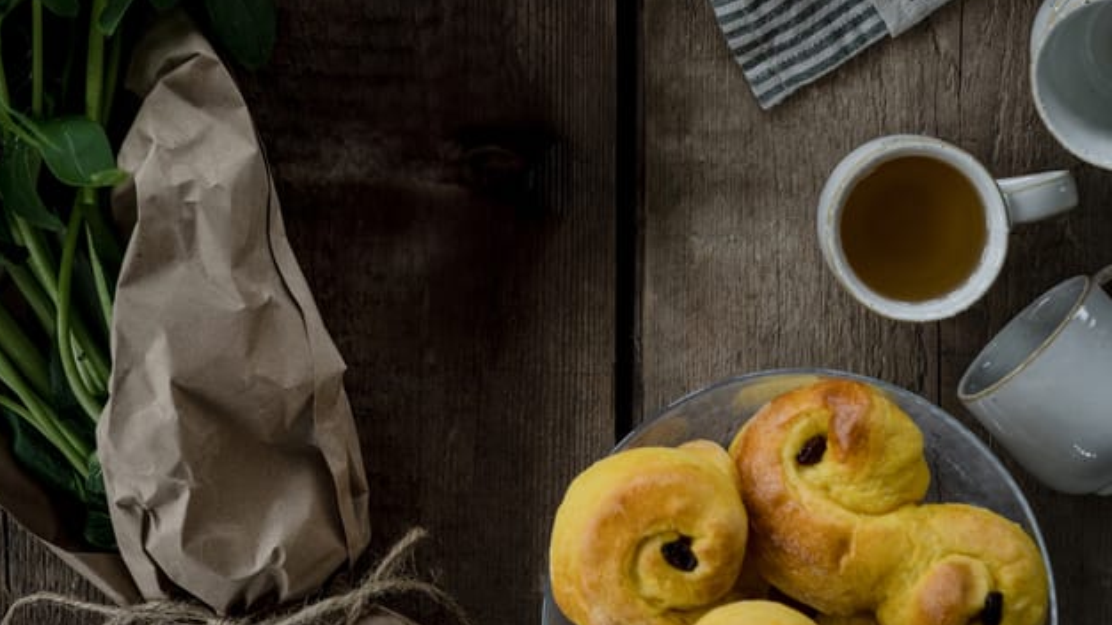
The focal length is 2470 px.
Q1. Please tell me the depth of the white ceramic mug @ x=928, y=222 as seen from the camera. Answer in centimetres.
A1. 83.7

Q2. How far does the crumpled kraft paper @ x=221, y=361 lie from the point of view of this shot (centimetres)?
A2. 76.4

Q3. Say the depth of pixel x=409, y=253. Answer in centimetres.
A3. 85.0

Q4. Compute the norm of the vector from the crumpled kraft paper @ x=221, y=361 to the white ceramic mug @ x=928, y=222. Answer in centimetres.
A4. 24.6

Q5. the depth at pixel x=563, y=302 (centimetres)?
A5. 85.5

